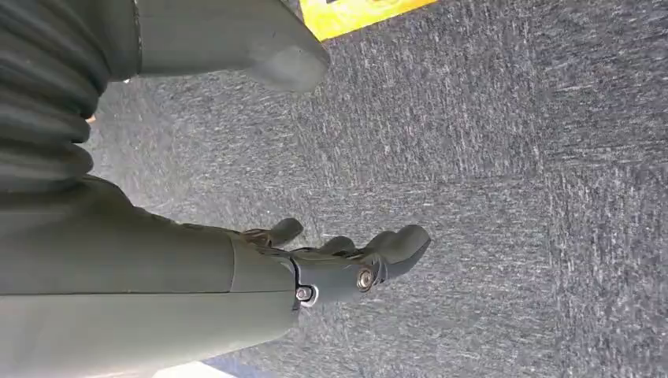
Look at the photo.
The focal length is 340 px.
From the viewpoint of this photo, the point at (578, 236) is 21.1 inches away.
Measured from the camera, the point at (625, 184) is 19.0 inches away.
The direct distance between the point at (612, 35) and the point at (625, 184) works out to 8.1 inches.
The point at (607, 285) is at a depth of 21.2 inches.
